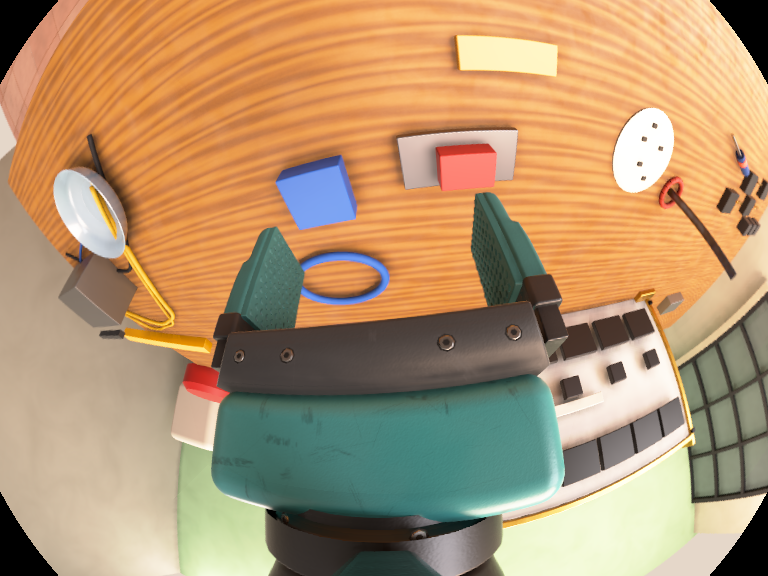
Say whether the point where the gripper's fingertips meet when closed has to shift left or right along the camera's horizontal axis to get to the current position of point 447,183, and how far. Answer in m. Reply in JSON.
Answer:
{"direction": "right", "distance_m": 0.080}

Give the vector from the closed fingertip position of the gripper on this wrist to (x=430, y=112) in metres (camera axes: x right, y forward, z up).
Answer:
(0.060, 0.140, 0.190)

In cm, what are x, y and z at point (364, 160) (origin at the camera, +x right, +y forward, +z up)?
(-2.6, 32.4, 17.2)

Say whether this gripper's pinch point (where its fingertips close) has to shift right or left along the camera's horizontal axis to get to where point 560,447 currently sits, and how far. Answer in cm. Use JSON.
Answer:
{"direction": "right", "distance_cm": 4.3}

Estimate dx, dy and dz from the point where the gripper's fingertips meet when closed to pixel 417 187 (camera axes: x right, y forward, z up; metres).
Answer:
(0.049, 0.213, 0.113)

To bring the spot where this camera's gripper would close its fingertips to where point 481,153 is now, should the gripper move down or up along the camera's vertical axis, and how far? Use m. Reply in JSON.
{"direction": "up", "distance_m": 0.129}

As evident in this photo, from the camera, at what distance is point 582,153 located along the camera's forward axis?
286mm

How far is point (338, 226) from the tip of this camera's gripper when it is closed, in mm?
307

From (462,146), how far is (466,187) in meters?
0.052

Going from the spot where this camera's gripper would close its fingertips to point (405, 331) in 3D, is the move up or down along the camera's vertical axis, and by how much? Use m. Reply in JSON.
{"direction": "down", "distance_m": 0.037}

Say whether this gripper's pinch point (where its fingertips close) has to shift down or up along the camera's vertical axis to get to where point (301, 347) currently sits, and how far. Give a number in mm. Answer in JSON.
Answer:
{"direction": "down", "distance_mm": 42}

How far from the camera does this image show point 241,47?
0.178 m

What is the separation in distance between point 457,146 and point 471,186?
5.3 centimetres

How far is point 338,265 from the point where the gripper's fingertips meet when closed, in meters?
0.376

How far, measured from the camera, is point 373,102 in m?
0.259

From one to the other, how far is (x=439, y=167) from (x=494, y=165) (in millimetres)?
68

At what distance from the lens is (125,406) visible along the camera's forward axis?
1.118 m

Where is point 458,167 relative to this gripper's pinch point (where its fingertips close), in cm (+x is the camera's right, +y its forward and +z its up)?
(9.0, 14.7, 11.5)

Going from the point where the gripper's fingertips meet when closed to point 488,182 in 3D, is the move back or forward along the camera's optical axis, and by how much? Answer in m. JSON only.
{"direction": "forward", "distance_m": 0.162}

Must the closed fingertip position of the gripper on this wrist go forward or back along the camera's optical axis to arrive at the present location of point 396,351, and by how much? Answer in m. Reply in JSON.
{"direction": "back", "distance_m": 0.065}
